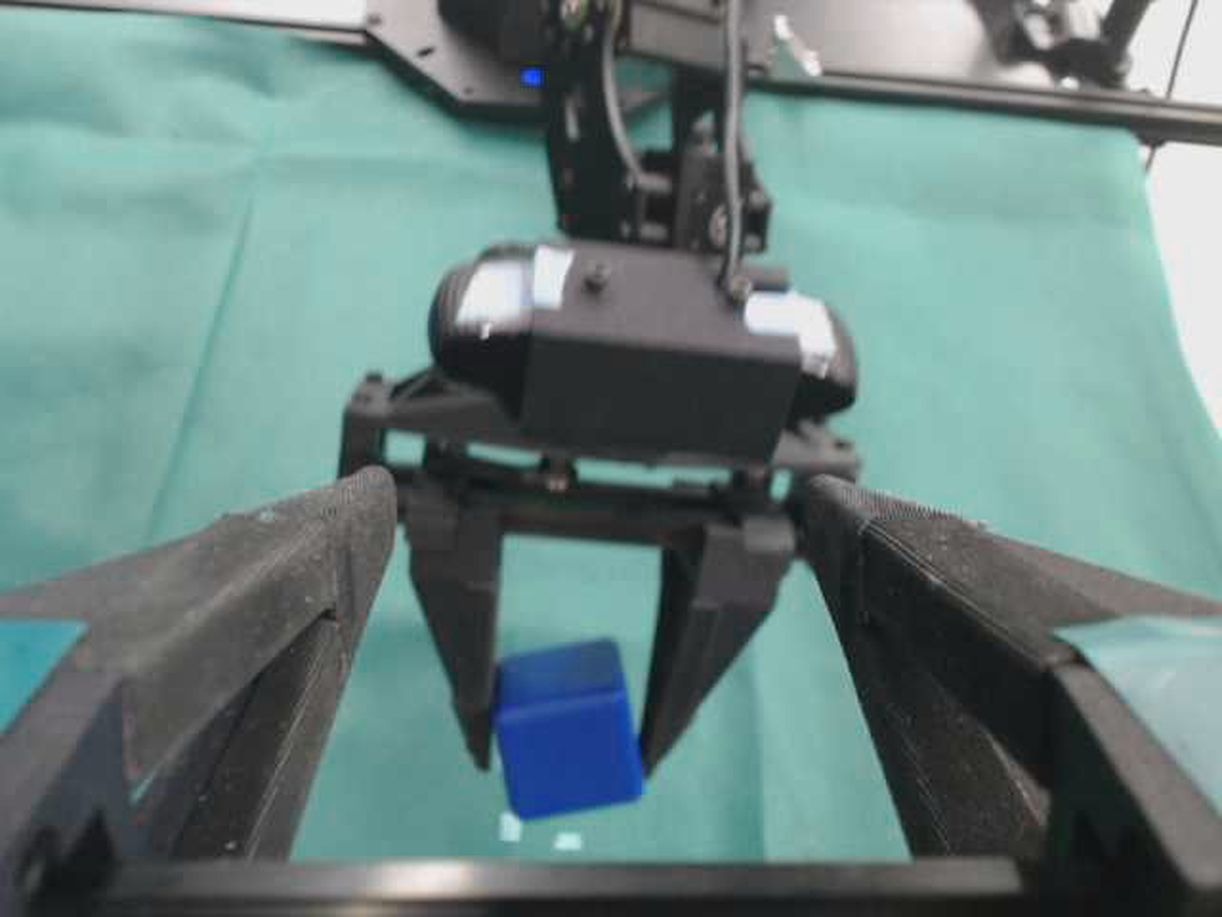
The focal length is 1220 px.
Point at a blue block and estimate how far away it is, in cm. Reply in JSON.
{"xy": [566, 740], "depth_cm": 29.5}
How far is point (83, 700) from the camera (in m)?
0.089
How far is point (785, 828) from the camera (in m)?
0.424
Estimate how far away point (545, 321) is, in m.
0.231
